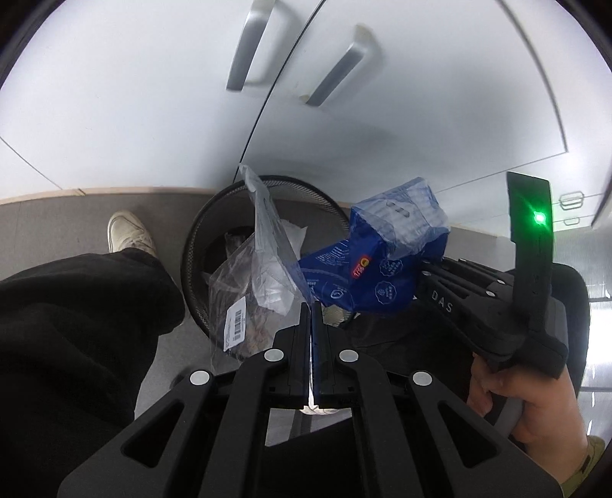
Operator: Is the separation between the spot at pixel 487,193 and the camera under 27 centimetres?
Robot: no
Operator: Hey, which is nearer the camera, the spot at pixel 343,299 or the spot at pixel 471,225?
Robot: spot at pixel 343,299
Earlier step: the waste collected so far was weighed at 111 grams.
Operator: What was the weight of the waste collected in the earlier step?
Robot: 111 grams
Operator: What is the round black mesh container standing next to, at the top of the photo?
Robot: White cabinets with metal handles
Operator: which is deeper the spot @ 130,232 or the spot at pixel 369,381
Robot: spot @ 130,232
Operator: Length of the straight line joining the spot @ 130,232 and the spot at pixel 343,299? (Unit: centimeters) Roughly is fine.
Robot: 39
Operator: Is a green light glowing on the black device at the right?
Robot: Yes, it is.
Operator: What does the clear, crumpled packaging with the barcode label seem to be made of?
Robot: Clear plastic
